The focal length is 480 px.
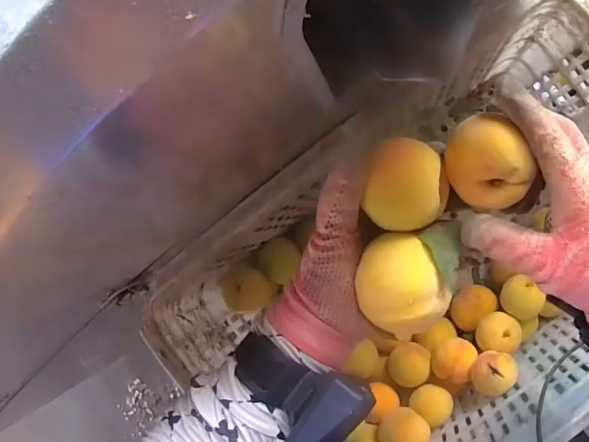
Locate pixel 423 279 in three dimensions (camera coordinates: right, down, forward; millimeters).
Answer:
(73, 34, 265)

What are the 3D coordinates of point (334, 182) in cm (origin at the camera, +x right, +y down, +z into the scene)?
(2.3, -2.2, 27.9)

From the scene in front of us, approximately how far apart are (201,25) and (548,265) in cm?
22.6

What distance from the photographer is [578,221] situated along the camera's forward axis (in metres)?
0.236

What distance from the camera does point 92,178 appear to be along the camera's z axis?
0.561 ft

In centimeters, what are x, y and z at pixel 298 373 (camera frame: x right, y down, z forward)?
(0.1, 10.1, 31.0)

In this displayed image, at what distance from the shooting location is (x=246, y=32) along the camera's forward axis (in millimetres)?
161

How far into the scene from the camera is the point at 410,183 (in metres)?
0.268

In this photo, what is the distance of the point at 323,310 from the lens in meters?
0.304

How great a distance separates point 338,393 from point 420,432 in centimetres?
30.4

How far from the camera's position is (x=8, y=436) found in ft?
5.192

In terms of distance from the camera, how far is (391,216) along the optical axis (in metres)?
0.278

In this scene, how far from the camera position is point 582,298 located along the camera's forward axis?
252 millimetres

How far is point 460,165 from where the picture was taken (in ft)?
0.869
